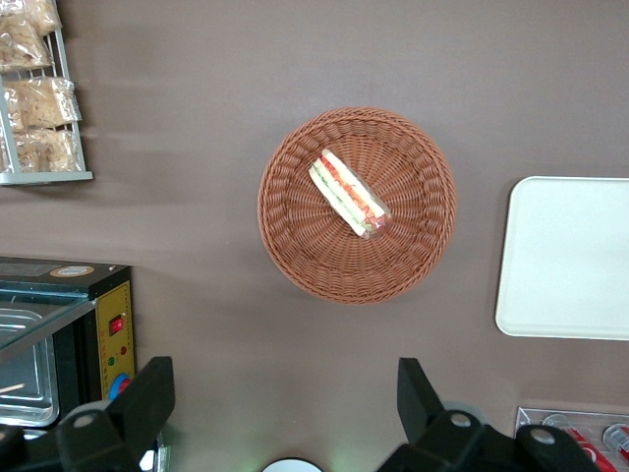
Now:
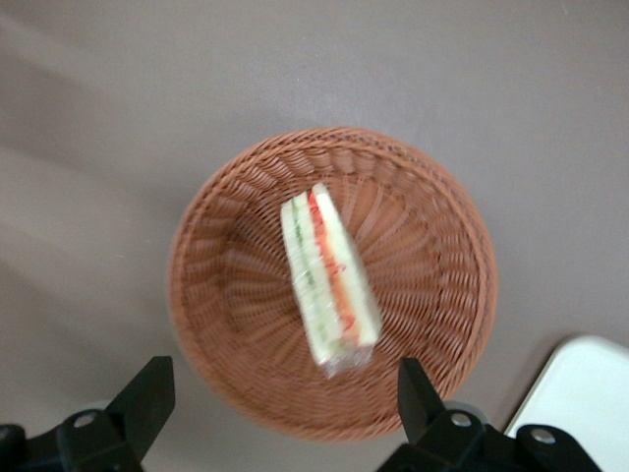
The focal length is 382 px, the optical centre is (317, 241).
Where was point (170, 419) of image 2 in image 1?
[292, 332]
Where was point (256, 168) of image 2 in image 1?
[286, 155]
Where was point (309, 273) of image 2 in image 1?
[337, 197]
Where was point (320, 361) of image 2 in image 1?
[360, 234]
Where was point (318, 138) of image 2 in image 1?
[314, 124]
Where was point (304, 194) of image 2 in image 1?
[318, 159]
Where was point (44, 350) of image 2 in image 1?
[204, 318]
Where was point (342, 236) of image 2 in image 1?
[347, 170]
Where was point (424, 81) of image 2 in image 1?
[361, 66]
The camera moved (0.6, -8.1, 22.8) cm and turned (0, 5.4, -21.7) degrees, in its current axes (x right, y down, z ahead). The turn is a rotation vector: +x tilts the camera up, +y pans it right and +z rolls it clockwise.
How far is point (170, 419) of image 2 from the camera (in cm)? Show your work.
In image 1: (292, 332)
Lens distortion: small
With the camera's turn undone = (292, 332) rotated by (0, -5.4, 21.7) degrees = (224, 311)
Shift in y = 311 - 419 = -108 px
Pixels from centre = 311 - 241 = 70 px
Depth = (focal length · move down - pixels from centre · move ahead) / shift = (382 · (-8.1) - 70 · 22.8) / (-108) = (-3094.2 - 1596) / (-108) = -4690.2 / (-108) = 43.4 cm
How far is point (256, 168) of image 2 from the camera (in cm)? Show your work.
In image 1: (286, 155)
Lens distortion: small
With the camera's turn undone = (286, 155) rotated by (0, -5.4, 21.7) degrees = (285, 142)
Shift in x = 285 - 256 = 29 px
Pixels from centre = 285 - 317 = -32 px
Depth = (focal length · move right - pixels from centre · move ahead) / shift = (382 · 0.6 - (-32) · 22.8) / 29 = (229.2 - (-729.6)) / 29 = 958.8 / 29 = 33.1 cm
